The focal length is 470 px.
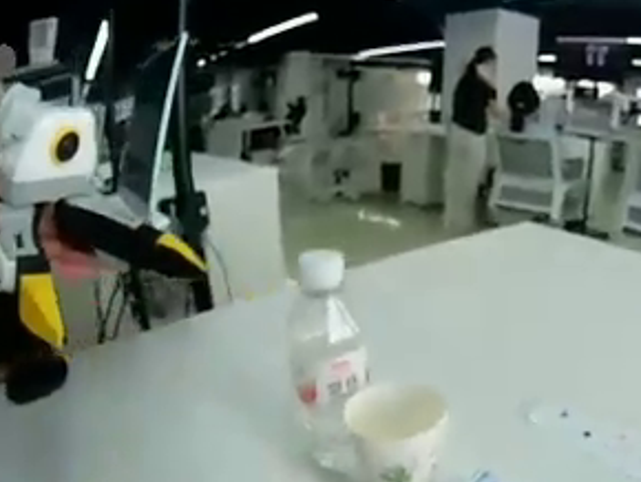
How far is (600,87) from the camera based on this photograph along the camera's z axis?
2.97 m

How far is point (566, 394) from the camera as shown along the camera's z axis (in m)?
0.41

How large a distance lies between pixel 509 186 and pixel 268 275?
1.59 m

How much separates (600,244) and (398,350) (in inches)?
23.78

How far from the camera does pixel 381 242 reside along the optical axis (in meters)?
3.36

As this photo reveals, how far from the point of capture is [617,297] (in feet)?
2.00

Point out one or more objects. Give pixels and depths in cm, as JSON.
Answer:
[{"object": "bottle", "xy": [326, 370], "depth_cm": 32.4}]

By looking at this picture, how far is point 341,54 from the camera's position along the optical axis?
5700 mm

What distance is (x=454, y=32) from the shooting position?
17.767ft

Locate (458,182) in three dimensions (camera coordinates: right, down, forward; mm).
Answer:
(1068, -475, 3561)

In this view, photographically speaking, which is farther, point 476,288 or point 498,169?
point 498,169

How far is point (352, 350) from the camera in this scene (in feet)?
1.08

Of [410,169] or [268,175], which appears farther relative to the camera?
[410,169]

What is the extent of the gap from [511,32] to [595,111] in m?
2.73

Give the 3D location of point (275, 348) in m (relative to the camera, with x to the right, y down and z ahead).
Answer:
(-0.059, 0.129, 0.569)

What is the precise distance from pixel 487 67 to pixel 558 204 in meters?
1.34

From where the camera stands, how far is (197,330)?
0.63 m

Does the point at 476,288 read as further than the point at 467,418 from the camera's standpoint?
Yes
